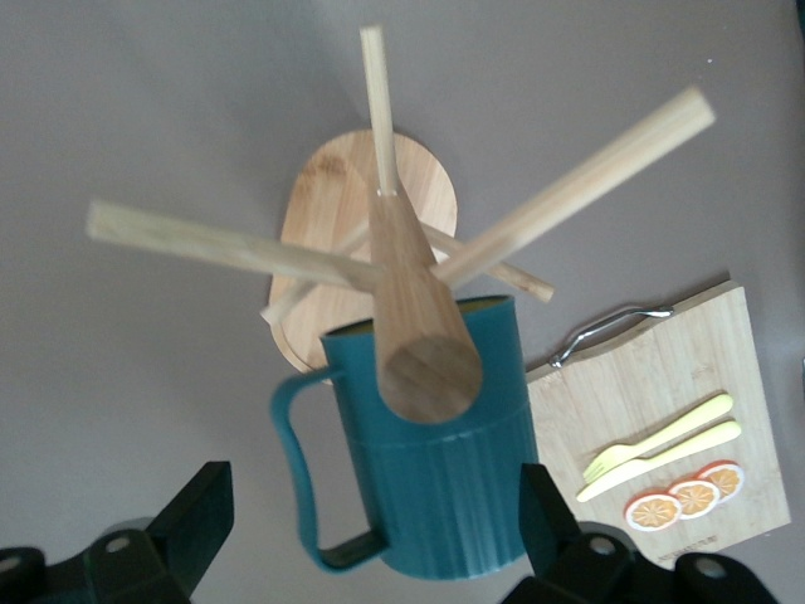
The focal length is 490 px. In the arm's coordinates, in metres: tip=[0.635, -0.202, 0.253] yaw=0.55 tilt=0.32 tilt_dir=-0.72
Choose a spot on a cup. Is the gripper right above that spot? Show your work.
Cup: at (434, 477)
Where the gripper would land: (374, 465)
Gap right in the picture: about 0.021 m
Gap up in the picture: about 0.001 m
Picture right, in the arm's axes = (cos(yaw), sin(yaw)) = (cos(0.55), sin(0.55)) = (0.853, 0.523)
Picture up, in the arm's axes = (-sin(yaw), cos(yaw)) = (-0.523, 0.853)
Move = gap right * picture right + gap up * picture up = 0.021 * (0.853, 0.523) + 0.001 * (-0.523, 0.853) = (0.017, 0.012) m
Target = tip + move = (0.635, -0.202) + (0.017, 0.012) = (0.652, -0.190) m
Distance to move = sqrt(0.017^2 + 0.012^2) = 0.021 m
Lined up (within 0.02 m)? 0.021 >= 0.02, so no
